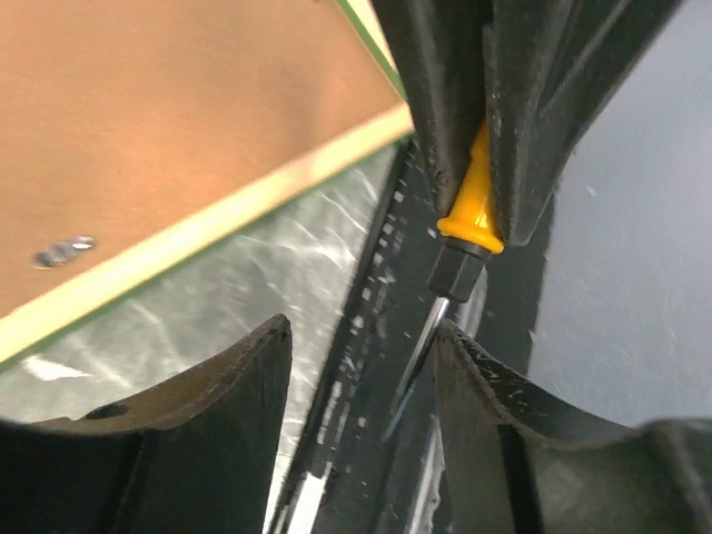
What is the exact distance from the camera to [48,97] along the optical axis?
22.0cm

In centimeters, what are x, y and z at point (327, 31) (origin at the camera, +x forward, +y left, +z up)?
(28.4, 1.6, 13.9)

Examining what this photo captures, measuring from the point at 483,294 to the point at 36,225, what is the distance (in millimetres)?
231

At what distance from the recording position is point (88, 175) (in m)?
0.22

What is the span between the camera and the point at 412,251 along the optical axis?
0.28 meters

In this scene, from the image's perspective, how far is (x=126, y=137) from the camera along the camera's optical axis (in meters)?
0.23

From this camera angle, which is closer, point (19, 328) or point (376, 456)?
point (19, 328)

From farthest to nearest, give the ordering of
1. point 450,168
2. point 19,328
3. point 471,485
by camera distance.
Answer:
point 19,328
point 450,168
point 471,485

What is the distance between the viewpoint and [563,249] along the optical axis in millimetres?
325

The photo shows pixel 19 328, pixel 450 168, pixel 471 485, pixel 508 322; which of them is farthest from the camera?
pixel 508 322

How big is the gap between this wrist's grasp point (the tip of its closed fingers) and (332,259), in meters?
0.12

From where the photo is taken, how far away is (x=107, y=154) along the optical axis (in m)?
0.22

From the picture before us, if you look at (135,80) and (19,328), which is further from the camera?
(135,80)

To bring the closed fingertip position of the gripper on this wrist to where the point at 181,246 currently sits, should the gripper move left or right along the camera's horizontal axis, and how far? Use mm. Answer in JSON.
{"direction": "left", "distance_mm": 80}

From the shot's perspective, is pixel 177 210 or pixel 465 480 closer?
pixel 465 480

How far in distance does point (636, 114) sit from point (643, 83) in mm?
37

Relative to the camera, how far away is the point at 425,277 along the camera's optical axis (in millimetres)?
284

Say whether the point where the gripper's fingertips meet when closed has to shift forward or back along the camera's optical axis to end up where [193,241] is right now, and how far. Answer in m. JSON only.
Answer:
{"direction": "forward", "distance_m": 0.072}

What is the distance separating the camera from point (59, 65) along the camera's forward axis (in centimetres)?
22.5

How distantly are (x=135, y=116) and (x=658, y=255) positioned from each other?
370mm

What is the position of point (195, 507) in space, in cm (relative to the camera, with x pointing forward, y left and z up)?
(7.5, 2.5, -3.7)

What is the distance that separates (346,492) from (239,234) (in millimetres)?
141

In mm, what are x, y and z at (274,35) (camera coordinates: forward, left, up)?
(270, 45, 129)

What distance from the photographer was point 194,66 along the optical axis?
24.9 cm

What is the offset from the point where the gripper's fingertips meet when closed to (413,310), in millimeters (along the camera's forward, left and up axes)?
(127, -31, -7)

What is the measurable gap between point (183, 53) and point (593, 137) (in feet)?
0.97
